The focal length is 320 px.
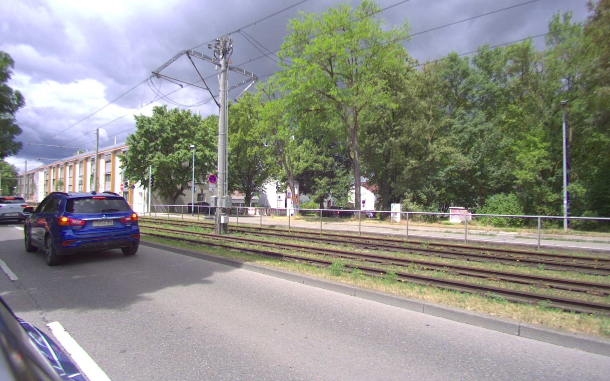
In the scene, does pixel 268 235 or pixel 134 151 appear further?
pixel 134 151

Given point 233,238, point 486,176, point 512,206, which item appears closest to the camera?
point 233,238

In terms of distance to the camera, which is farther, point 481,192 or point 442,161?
point 442,161

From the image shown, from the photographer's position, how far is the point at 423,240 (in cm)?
1151

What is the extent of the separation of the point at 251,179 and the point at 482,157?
33.6 m

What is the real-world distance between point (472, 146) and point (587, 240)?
34.3 feet

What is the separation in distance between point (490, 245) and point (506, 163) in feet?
51.8

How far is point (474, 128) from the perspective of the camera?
21.7 m

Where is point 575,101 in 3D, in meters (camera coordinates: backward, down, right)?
(-15.48, -4.18, 13.43)

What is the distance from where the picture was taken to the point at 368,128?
32169mm

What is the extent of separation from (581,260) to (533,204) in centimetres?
1395

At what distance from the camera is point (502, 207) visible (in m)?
19.4

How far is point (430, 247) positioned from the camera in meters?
10.0

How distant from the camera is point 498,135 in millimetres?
20997

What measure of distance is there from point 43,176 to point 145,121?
6374cm

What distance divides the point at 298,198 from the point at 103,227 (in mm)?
28370

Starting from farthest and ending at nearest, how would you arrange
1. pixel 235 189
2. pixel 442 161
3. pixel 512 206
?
pixel 235 189
pixel 442 161
pixel 512 206

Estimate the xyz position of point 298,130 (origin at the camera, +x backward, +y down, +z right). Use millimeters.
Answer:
(-23279, -4214, -102)

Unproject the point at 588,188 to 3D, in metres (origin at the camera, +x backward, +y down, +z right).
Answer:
(-15.86, -0.07, 14.44)

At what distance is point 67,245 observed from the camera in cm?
613

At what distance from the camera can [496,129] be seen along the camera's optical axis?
20.9 meters

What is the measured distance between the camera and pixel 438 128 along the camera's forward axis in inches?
894

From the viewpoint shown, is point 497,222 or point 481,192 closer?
point 497,222
